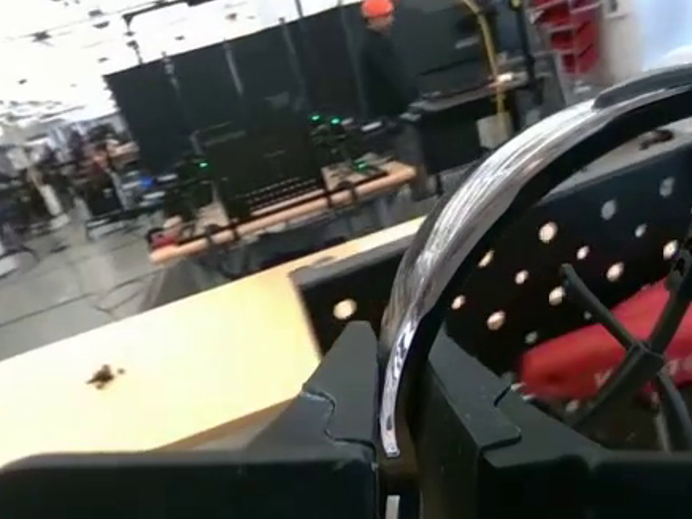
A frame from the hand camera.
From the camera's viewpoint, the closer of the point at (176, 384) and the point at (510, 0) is the point at (176, 384).
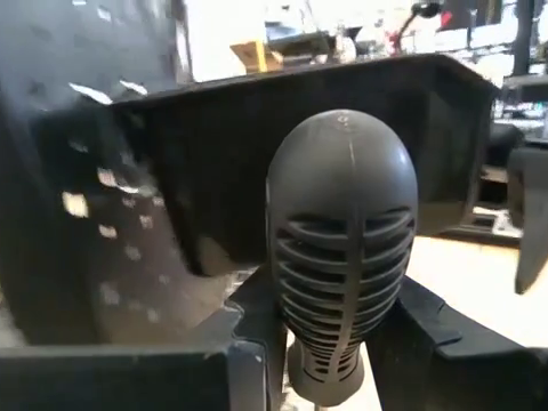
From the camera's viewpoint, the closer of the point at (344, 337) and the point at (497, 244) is the point at (344, 337).
